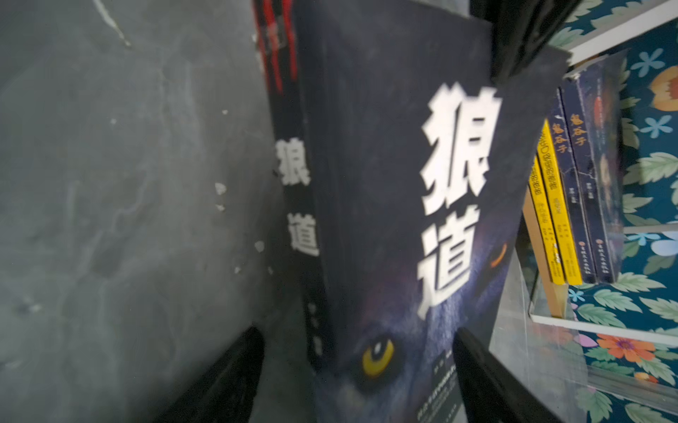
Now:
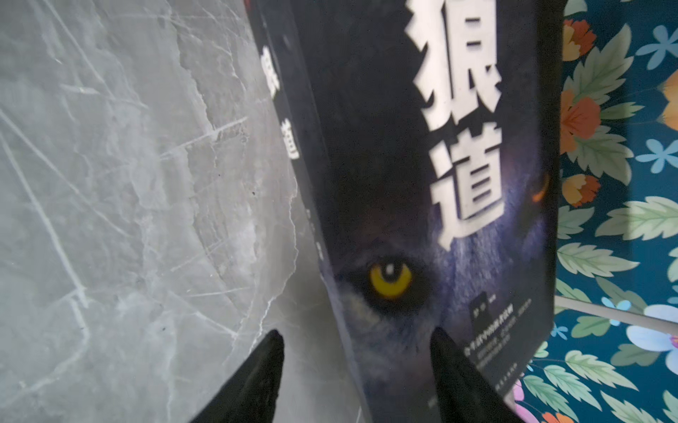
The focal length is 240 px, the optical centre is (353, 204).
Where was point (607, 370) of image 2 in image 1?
[641, 279]
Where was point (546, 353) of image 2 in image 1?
[591, 285]
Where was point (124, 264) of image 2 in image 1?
hidden
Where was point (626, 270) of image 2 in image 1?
[644, 204]
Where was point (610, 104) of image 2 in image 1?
[618, 99]
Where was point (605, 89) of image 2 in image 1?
[614, 90]
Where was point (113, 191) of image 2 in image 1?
hidden
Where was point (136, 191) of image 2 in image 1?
hidden
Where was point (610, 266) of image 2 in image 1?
[633, 204]
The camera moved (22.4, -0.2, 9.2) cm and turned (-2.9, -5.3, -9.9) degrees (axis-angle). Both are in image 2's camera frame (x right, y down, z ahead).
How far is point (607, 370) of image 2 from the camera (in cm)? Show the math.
Same point in image 1: (641, 279)
Lens distortion: small, but non-square pixels can throw off triangulation
Estimated depth ≈ 33.3 cm
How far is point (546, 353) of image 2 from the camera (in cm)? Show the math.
Same point in image 1: (591, 285)
Lens distortion: small, but non-square pixels can throw off triangulation
Estimated depth ≈ 39.0 cm
